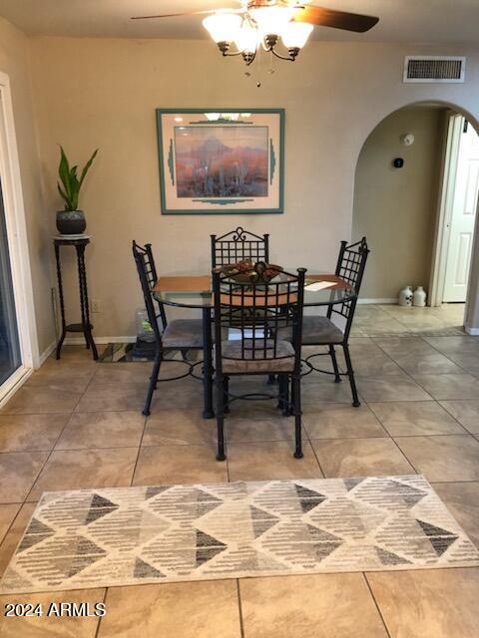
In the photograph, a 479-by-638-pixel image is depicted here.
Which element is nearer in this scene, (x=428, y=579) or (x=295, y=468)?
(x=428, y=579)

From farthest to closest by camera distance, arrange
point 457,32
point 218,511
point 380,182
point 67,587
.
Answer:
1. point 380,182
2. point 457,32
3. point 218,511
4. point 67,587

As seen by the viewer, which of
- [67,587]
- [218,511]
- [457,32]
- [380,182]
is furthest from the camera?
[380,182]

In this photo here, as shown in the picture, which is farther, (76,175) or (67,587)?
(76,175)

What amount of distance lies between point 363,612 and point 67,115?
3847mm

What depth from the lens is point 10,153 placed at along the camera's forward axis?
339 cm

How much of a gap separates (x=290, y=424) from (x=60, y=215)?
233cm

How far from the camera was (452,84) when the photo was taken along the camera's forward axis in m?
4.10

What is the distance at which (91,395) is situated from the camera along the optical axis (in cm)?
332

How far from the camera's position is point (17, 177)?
11.4 ft

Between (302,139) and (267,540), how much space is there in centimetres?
319

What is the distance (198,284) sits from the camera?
3.21m

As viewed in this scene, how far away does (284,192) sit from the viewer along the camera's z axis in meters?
4.19

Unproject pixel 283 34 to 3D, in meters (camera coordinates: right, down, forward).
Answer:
(0.21, -1.33, 2.36)

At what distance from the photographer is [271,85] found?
3.98 m

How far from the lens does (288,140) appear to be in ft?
13.4

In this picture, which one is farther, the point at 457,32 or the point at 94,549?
the point at 457,32

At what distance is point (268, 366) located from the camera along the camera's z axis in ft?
8.23

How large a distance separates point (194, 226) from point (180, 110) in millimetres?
911

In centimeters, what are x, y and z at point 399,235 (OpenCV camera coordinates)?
(179, -93, 564)

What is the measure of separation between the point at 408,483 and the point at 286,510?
607mm

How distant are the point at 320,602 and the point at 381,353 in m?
2.66

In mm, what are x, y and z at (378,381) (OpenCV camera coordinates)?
(975, 437, 3529)
